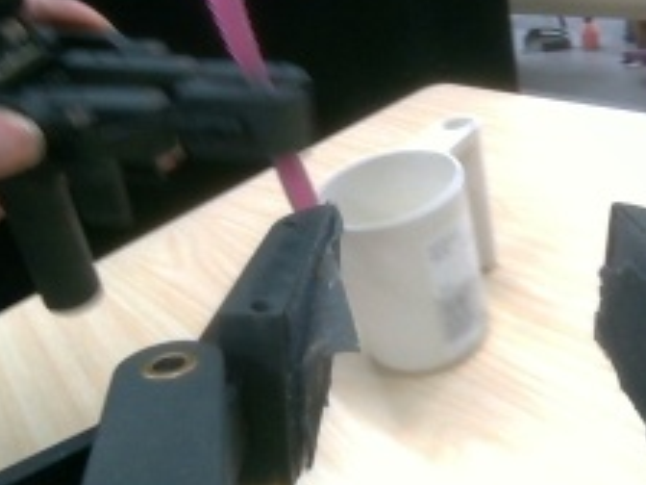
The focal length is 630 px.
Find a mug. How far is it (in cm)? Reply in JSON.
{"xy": [416, 255], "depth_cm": 28.7}
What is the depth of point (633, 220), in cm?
9.3
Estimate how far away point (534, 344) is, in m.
0.33
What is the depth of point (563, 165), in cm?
48.7
